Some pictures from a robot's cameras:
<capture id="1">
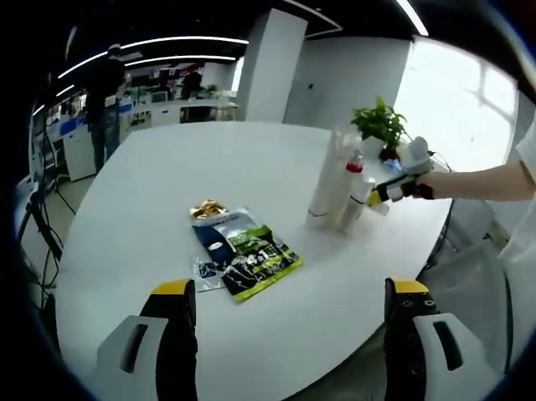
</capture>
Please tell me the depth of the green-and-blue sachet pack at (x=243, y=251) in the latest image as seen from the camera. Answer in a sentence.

The range from the camera to the green-and-blue sachet pack at (x=243, y=251) in the latest image is 25.2 cm.

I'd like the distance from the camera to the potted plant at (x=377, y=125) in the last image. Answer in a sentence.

The distance between the camera and the potted plant at (x=377, y=125) in the last image comes out to 82.2 cm.

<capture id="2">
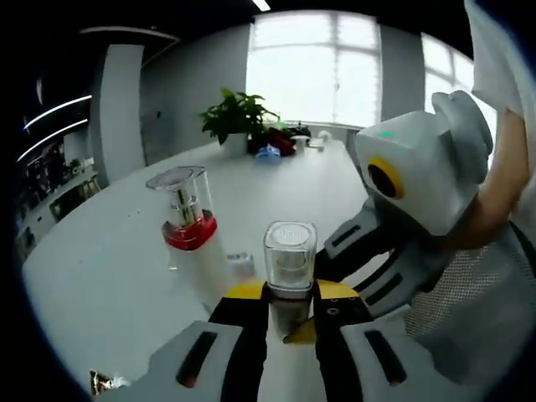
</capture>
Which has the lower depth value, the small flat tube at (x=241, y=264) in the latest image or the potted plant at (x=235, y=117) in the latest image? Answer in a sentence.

Of the small flat tube at (x=241, y=264) in the latest image and the potted plant at (x=235, y=117) in the latest image, the one in front from the camera's view is the small flat tube.

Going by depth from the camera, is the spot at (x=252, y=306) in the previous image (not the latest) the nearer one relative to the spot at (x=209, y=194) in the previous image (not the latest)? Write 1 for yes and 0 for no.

1

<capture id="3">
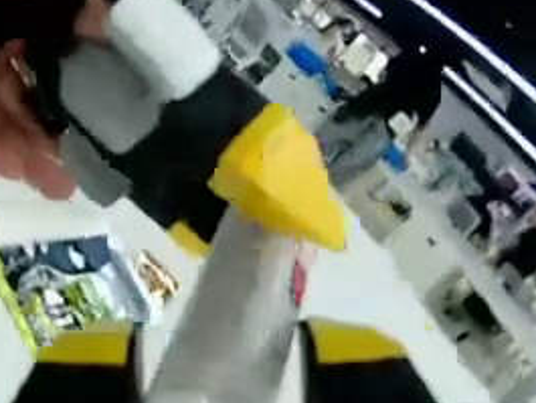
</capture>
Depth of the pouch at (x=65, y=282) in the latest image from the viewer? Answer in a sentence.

As far as I can tell, the pouch at (x=65, y=282) in the latest image is 35.2 cm from the camera.

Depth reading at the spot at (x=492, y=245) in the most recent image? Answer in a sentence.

The camera is separated from the spot at (x=492, y=245) in the most recent image by 407.2 cm.

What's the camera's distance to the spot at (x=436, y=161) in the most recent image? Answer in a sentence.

The spot at (x=436, y=161) in the most recent image lies at roughly 543.0 cm from the camera.

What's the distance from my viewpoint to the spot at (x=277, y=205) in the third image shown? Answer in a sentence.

The spot at (x=277, y=205) in the third image shown lies at roughly 11.4 cm from the camera.

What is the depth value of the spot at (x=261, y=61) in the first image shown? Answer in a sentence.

As far as I can tell, the spot at (x=261, y=61) in the first image shown is 193.8 cm from the camera.

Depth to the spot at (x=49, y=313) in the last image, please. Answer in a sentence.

Relative to the camera, the spot at (x=49, y=313) in the last image sits at a depth of 31.7 cm.

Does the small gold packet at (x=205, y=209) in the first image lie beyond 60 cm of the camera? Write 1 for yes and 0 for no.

0

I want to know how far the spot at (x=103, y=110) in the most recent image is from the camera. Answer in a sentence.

The spot at (x=103, y=110) in the most recent image lies at roughly 11.0 cm from the camera.

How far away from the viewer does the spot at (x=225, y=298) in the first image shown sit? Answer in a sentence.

The distance between the camera and the spot at (x=225, y=298) in the first image shown comes out to 18.9 cm.

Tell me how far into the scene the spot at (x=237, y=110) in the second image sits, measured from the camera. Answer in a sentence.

The distance between the lens and the spot at (x=237, y=110) in the second image is 76.5 cm.

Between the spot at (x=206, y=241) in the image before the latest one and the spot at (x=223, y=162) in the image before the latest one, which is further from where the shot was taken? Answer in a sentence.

Between the spot at (x=223, y=162) in the image before the latest one and the spot at (x=206, y=241) in the image before the latest one, the one lying at greater depth is the spot at (x=223, y=162) in the image before the latest one.

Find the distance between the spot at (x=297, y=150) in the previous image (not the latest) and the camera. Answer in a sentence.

The distance from the camera to the spot at (x=297, y=150) in the previous image (not the latest) is 102.6 cm.

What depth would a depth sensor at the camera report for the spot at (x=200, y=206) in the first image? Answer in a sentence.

Relative to the camera, the spot at (x=200, y=206) in the first image sits at a depth of 31.5 cm.

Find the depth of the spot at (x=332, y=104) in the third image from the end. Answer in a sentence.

The camera sees the spot at (x=332, y=104) in the third image from the end at a depth of 252.7 cm.

